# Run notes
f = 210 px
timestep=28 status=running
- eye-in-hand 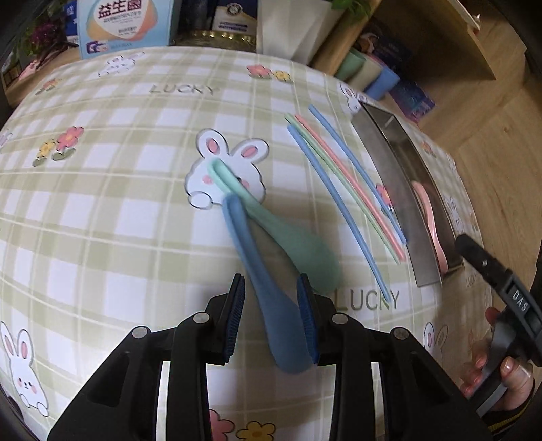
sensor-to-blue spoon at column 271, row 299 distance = 14.1 centimeters
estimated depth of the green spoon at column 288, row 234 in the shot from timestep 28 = 16.8 centimeters
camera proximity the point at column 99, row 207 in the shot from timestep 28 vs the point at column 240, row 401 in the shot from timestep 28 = The point at column 240, row 401 in the shot from timestep 28
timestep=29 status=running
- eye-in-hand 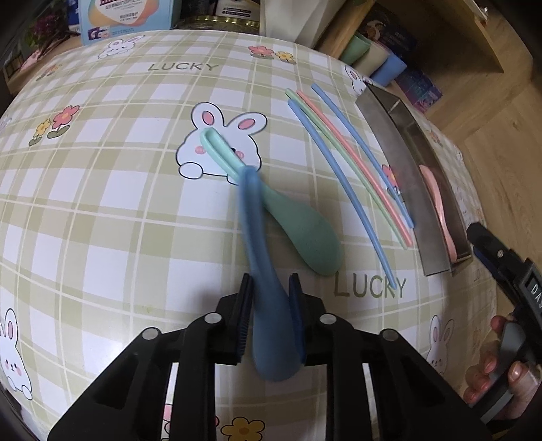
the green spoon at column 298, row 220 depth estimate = 14.2 centimeters
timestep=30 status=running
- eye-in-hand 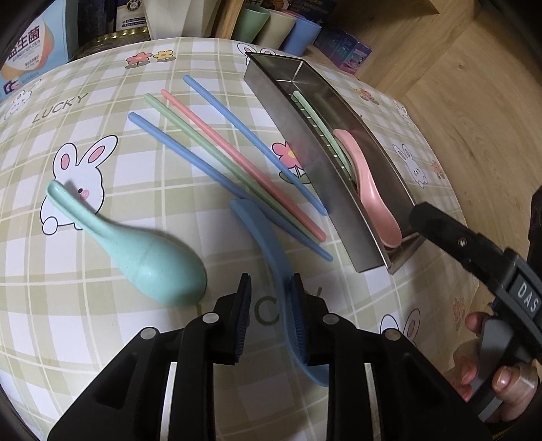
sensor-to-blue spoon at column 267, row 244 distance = 14.0 centimeters
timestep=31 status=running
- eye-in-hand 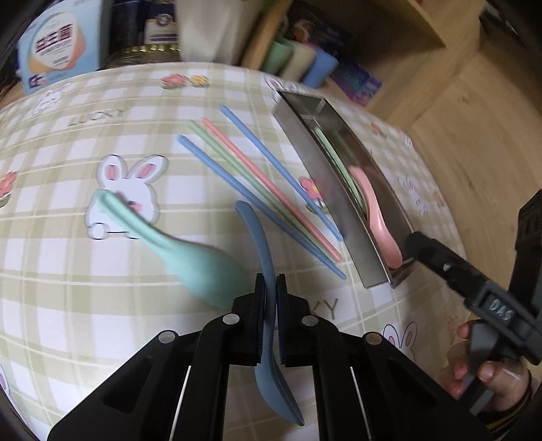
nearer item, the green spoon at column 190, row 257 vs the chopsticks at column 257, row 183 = The green spoon
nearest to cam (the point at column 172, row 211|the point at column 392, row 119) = The point at column 172, row 211
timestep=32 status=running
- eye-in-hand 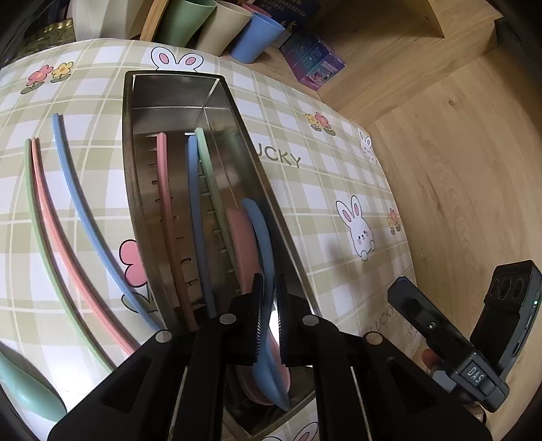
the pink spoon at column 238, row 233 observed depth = 14.0 centimeters
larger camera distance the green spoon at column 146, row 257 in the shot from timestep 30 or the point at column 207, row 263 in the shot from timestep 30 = The point at column 207, row 263 in the shot from timestep 30
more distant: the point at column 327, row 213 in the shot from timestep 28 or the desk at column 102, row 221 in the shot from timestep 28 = The point at column 327, row 213 in the shot from timestep 28
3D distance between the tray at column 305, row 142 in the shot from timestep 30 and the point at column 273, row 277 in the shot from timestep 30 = 11.8 centimeters
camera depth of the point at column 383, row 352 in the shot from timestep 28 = 6.0 centimeters
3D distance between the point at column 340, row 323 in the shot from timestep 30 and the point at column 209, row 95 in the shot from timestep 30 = 23.0 centimeters
